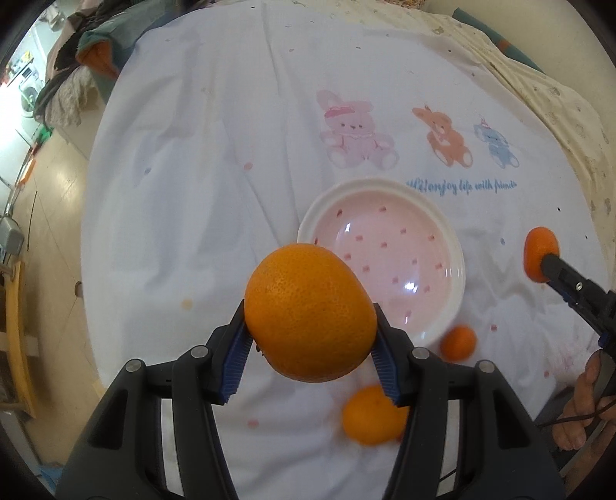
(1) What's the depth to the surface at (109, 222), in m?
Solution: 0.205 m
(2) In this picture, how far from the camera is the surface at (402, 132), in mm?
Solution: 320 mm
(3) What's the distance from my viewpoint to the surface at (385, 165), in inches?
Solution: 11.8 in
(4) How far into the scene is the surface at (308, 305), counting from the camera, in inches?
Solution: 3.2 in
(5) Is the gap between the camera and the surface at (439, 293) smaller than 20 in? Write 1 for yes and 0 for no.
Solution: 1
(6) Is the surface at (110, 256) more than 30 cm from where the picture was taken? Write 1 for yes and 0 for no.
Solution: 0
